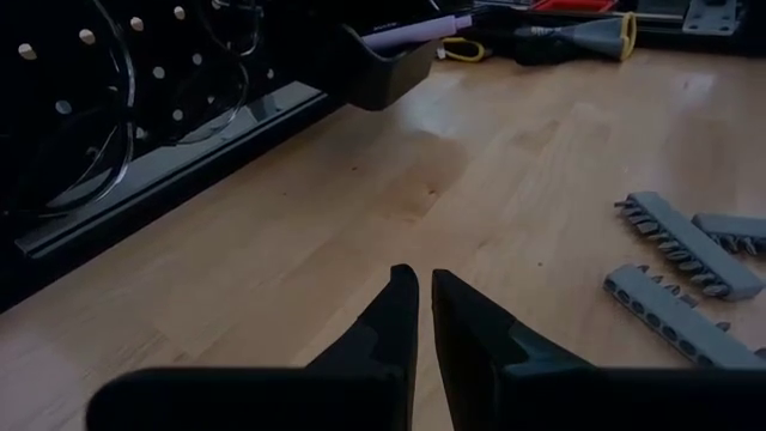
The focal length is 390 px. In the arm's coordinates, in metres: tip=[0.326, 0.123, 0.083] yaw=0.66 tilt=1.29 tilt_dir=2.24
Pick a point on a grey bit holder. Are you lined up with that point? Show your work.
Grey bit holder: pixel (698, 339)
Where the gripper would land if lowered straight down: below the picture
Gap right in the picture ≈ 0.128 m
Gap up in the picture ≈ 0.031 m
Picture right, in the arm's axes = (cos(yaw), sin(yaw)) = (cos(0.66), sin(0.66)) = (0.790, 0.613)
Picture up, in the arm's axes = (-sin(yaw), cos(yaw)) = (-0.613, 0.790)
Move = gap right × picture right + gap up × picture up = 0.128 × (0.790, 0.613) + 0.031 × (-0.613, 0.790) = (0.082, 0.103) m
New position = tip + move = (0.326, 0.123) + (0.082, 0.103) = (0.408, 0.226) m
Distance to move = √(0.082² + 0.103²) = 0.132 m
Lined up (within 0.02 m)? 0.132 ≥ 0.02, so no
